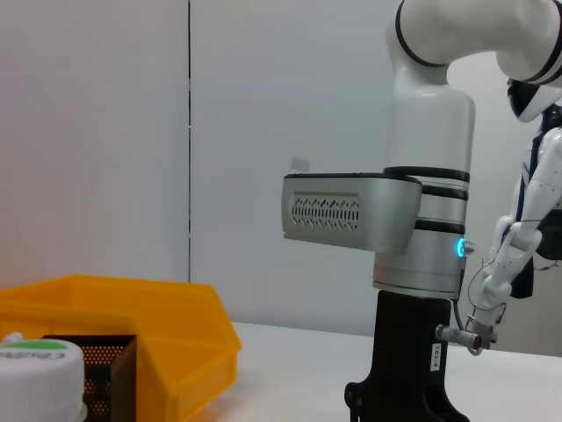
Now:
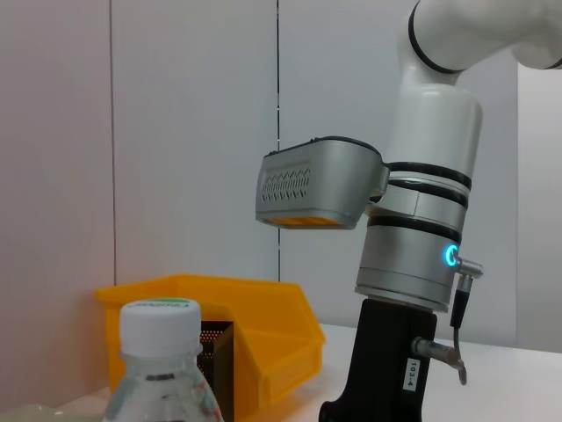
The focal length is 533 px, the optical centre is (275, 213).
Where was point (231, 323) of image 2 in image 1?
[133, 337]
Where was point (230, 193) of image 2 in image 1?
[135, 183]
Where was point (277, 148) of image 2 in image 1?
[189, 135]
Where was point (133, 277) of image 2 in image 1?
[16, 280]
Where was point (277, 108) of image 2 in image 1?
[189, 93]
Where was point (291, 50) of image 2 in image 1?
[202, 28]
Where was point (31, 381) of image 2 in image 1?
out of view
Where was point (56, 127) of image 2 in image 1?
out of view
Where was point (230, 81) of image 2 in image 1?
[134, 57]
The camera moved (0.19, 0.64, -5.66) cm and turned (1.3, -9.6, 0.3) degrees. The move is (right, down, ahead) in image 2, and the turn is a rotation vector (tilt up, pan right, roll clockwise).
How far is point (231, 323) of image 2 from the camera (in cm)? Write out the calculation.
In image 1: (133, 337)
Lens distortion: small
Corrected for the turn = (133, 337) rotated by (-1.3, 9.6, -0.3) degrees = (226, 346)
Disparity in y = 346 − 323 = 23 px
Pixels from centre = 346 − 213 = 133 px
Depth = (focal length × move down − pixels from centre × move ahead) ÷ disparity = (533 × 0.64 − 133 × (-5.66)) ÷ 23 = (341.12 − (-752.78)) ÷ 23 = 1093.9 ÷ 23 = 47.6 cm
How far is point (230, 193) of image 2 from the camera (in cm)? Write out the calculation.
In image 1: (135, 183)
Lens distortion: small
Corrected for the turn = (135, 183) rotated by (-1.3, 9.6, -0.3) degrees = (227, 196)
Disparity in x = 227 − 230 = -3 px, too small to triangulate
Depth ≈ 85.1 cm
